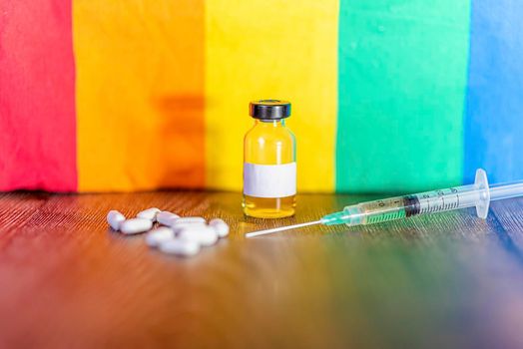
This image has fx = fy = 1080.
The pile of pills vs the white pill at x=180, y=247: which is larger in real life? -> pile of pills
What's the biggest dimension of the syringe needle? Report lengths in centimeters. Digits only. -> 3.5
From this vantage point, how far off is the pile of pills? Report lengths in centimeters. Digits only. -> 48.3
